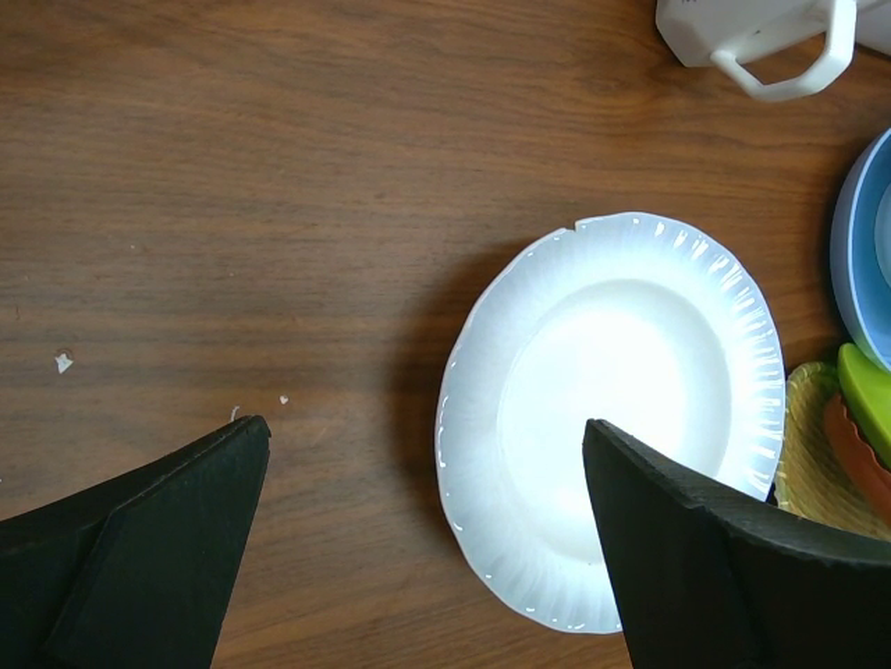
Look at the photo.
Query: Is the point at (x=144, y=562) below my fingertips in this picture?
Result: yes
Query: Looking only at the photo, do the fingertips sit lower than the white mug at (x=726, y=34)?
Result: yes
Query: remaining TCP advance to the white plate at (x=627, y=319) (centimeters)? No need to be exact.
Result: 12 cm
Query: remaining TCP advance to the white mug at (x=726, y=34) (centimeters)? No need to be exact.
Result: 22 cm
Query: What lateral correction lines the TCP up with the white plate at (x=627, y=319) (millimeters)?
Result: 102 mm right
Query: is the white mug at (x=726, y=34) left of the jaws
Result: no
